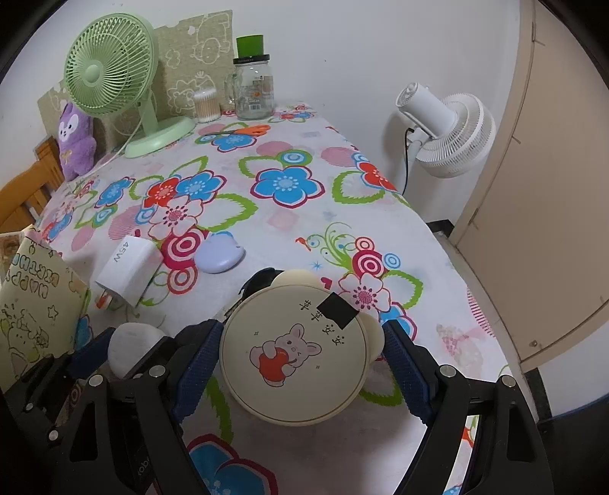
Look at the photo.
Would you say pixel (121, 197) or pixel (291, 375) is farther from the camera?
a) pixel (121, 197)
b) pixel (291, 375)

a)

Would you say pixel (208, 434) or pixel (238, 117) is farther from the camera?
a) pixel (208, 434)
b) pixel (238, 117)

b)

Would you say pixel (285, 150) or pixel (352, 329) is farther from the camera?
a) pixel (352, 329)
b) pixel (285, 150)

b)

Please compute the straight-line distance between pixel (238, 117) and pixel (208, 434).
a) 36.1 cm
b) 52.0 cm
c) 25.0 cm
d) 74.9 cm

b)

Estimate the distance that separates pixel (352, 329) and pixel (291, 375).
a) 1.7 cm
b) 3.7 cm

b)

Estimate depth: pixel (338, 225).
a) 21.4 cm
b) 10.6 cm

a)

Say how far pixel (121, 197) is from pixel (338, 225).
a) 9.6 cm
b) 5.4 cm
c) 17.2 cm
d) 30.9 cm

d)

